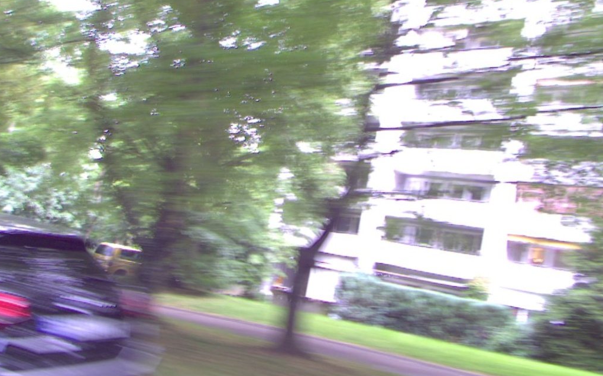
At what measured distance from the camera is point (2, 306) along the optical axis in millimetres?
3550

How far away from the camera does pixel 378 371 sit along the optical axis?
9621mm

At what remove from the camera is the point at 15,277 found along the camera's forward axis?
385 cm

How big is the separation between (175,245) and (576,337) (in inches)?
557

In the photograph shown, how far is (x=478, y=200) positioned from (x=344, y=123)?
31.2 meters

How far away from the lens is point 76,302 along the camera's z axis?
144 inches

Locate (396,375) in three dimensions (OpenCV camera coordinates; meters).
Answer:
(1.58, 3.00, 9.54)

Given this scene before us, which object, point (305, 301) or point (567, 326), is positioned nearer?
point (305, 301)

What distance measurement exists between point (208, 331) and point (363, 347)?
3.72 metres

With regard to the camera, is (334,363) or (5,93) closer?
(334,363)

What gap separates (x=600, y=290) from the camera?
18.0 meters

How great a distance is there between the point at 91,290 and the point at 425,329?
19.8m

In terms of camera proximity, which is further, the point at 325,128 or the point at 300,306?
the point at 300,306

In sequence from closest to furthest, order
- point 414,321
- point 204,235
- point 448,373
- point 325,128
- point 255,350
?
1. point 325,128
2. point 255,350
3. point 448,373
4. point 204,235
5. point 414,321

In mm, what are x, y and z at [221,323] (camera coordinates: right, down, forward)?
(-1863, 3007, 13136)

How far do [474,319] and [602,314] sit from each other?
14.8ft

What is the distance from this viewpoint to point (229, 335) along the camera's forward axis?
10.8 meters

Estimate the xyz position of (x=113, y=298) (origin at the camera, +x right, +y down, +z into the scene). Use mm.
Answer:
(-1341, 756, 4028)

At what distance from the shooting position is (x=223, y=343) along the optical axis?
362 inches

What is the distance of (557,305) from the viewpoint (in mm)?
18993

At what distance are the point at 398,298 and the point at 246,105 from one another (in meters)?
18.6

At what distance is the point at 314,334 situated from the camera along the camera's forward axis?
44.1 ft

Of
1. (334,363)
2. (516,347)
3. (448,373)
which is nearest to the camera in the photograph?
(334,363)
